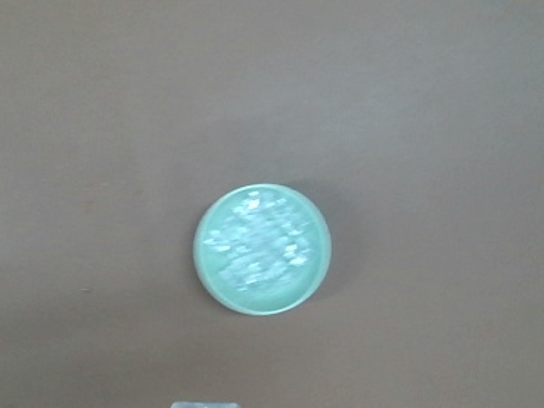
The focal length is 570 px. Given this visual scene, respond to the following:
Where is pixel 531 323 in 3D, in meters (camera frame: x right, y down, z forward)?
(0.289, 0.134, 0.643)

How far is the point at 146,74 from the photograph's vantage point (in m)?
0.623

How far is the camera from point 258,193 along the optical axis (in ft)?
1.952

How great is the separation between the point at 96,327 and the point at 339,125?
35.2cm

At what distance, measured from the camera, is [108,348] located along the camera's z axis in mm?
631

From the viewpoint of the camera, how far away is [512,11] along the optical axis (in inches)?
24.86

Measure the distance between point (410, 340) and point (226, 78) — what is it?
355mm

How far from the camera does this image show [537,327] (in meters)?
0.643

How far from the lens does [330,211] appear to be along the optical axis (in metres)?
0.633

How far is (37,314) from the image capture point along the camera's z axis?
627 millimetres

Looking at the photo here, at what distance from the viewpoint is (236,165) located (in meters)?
0.629

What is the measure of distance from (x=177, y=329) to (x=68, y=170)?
215 millimetres

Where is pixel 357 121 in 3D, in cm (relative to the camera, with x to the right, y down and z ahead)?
(9.2, -8.8, 63.1)

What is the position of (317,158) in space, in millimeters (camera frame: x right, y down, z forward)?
(49, -49, 631)

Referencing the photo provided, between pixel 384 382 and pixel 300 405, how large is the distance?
9.9 cm

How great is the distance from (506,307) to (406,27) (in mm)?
326

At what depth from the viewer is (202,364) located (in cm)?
63.4

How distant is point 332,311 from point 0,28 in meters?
0.479
